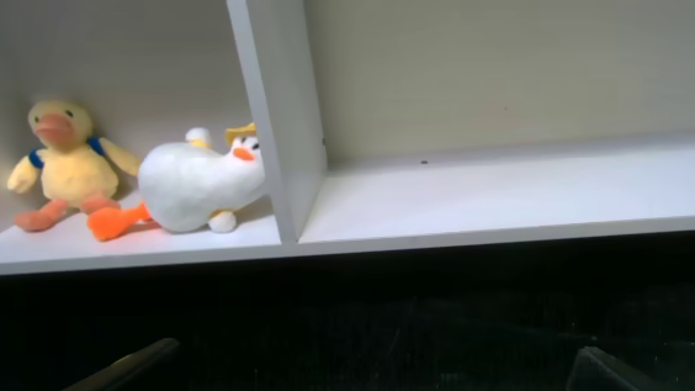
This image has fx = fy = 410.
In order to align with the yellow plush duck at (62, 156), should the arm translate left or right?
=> Left.
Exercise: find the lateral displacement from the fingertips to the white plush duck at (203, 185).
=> Left by 15 centimetres.
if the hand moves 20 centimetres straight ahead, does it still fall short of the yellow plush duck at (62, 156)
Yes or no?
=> Yes.
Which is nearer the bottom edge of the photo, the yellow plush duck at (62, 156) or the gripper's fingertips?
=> The gripper's fingertips.
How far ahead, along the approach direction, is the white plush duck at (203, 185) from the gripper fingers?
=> 23 centimetres.
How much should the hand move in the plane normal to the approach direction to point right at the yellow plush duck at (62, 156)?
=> Left by 32 centimetres, down by 5 centimetres.
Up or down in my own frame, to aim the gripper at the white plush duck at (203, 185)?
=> Down.
